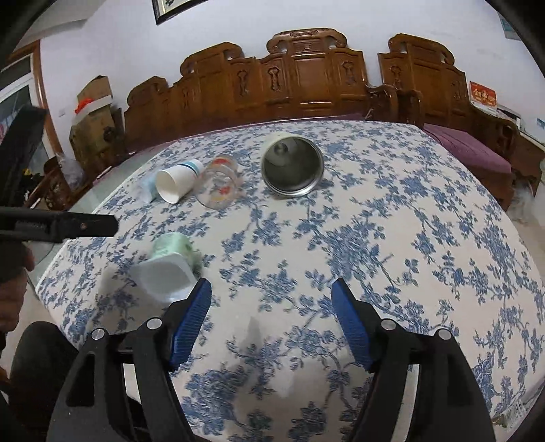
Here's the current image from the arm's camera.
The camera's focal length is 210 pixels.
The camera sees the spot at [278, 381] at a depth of 12.9 centimetres.
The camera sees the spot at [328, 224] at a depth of 25.0 centimetres.
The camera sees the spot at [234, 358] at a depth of 14.8 centimetres.
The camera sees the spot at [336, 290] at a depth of 11.4 centimetres.
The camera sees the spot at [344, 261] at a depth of 20.5 centimetres.
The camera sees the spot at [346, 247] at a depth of 22.0 centimetres.
